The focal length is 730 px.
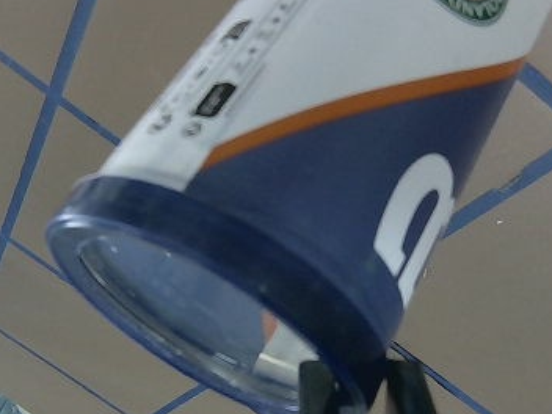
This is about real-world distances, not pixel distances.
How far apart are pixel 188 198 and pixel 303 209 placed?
1.9cm

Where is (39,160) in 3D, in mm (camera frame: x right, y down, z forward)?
(-175, -34, 555)

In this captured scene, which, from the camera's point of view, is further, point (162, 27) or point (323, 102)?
point (162, 27)

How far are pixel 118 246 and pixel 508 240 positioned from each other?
0.288 metres

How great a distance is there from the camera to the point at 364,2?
144mm

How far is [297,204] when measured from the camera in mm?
125

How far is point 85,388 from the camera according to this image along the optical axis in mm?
858

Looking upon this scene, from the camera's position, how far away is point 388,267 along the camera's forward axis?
0.134 metres

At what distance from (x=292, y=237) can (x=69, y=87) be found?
15.23 inches

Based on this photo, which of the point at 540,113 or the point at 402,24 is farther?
the point at 540,113

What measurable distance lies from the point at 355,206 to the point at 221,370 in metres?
0.071

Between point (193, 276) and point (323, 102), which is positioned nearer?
point (323, 102)

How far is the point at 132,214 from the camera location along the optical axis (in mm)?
124

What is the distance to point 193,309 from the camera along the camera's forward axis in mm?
178

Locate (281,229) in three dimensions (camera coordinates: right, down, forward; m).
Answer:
(0.001, 0.004, 0.122)

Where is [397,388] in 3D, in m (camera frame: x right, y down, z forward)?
(0.022, 0.033, 0.133)

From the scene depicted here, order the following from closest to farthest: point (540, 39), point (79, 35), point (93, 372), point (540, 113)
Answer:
1. point (540, 39)
2. point (540, 113)
3. point (79, 35)
4. point (93, 372)

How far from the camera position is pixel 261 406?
0.176 metres

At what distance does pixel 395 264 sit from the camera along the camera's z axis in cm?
13.6

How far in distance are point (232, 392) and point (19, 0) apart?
33.7 centimetres

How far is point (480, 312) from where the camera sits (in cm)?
45.6

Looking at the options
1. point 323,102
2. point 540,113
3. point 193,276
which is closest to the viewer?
point 323,102

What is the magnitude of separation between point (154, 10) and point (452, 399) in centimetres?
34.9
